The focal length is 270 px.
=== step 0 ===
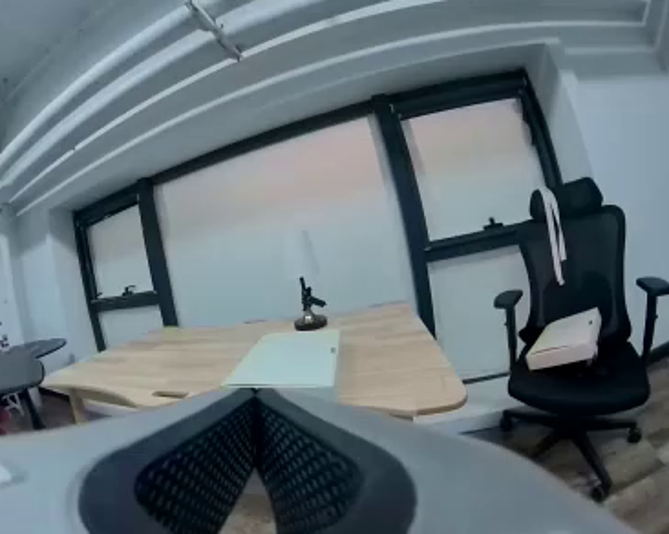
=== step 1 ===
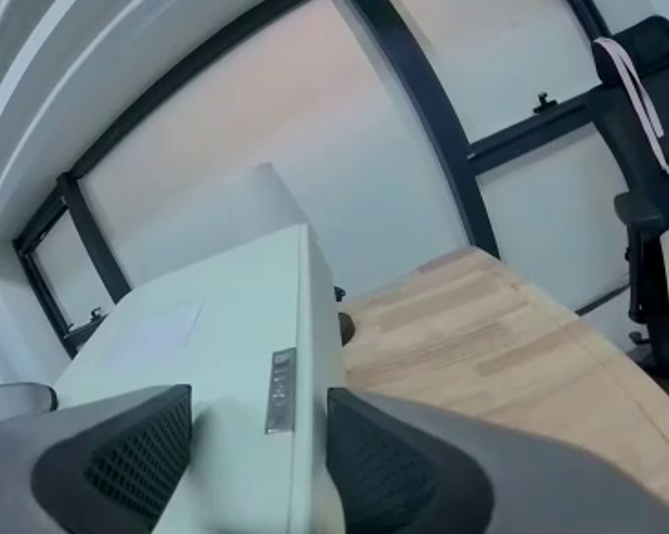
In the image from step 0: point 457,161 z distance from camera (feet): 5
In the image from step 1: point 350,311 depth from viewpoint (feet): 2
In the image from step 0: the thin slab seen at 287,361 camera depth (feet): 2
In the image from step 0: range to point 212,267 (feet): 5
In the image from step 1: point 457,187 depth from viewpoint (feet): 3
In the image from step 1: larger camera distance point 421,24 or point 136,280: point 136,280
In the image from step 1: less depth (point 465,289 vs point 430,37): point 465,289
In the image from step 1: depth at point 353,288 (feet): 4
